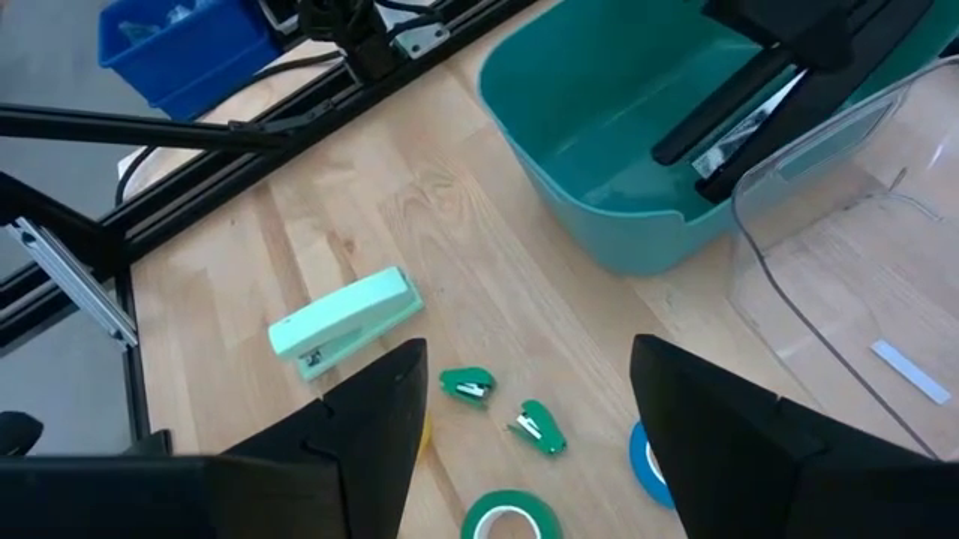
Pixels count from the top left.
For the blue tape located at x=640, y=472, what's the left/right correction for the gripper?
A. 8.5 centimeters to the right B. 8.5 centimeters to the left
A. 8.5 centimeters to the right
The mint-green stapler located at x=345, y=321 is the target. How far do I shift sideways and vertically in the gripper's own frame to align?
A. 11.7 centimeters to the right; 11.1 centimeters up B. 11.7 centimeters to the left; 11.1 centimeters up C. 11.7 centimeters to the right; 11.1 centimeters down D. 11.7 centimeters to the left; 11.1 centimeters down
D. 11.7 centimeters to the left; 11.1 centimeters down
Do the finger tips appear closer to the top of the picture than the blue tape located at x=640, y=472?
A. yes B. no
A. yes
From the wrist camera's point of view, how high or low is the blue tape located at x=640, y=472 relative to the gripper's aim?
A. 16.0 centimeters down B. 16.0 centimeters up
A. 16.0 centimeters down
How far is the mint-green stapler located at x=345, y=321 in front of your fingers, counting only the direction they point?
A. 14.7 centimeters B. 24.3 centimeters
B. 24.3 centimeters
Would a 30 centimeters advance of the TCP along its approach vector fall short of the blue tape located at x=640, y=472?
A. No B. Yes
A. No
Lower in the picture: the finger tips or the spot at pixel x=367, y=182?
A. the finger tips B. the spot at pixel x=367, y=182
A. the finger tips
